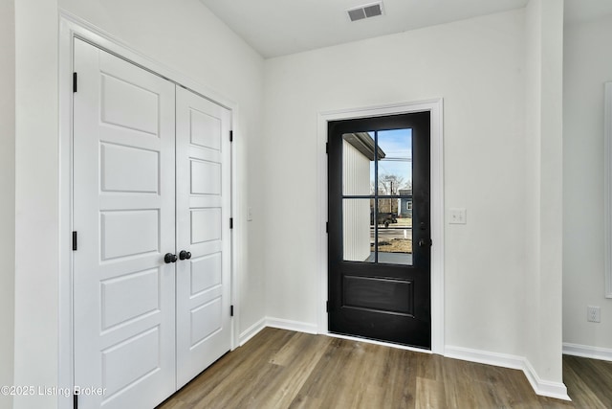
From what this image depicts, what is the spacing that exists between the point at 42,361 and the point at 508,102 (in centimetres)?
328

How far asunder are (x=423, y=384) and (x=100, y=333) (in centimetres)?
206

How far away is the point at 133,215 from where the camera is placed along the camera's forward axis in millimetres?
1741

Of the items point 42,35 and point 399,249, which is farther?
point 399,249

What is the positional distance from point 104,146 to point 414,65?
2439 mm

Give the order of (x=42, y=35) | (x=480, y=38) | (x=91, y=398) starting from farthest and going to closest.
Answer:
1. (x=480, y=38)
2. (x=91, y=398)
3. (x=42, y=35)

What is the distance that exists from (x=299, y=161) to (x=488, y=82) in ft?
5.70

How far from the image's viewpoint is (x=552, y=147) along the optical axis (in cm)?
202

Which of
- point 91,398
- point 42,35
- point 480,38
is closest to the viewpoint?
point 42,35

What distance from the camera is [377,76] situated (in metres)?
2.75

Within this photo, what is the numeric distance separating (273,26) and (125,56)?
54.1 inches

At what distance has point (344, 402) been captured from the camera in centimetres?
193

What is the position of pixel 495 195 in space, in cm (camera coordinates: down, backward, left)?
(-7, -240, -152)

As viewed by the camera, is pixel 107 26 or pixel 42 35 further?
pixel 107 26

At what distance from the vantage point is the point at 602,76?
244 cm

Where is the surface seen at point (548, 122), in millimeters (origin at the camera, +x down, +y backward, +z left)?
(-553, -2021, -1631)

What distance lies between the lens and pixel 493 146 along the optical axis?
240 centimetres

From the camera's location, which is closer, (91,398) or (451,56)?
(91,398)

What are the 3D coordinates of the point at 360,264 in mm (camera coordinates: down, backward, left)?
(572, -2854, -513)

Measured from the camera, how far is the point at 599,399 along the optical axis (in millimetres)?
1928

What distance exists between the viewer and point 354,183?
2.88 meters

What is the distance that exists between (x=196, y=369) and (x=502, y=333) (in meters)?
2.38

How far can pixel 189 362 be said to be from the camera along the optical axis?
2152 mm
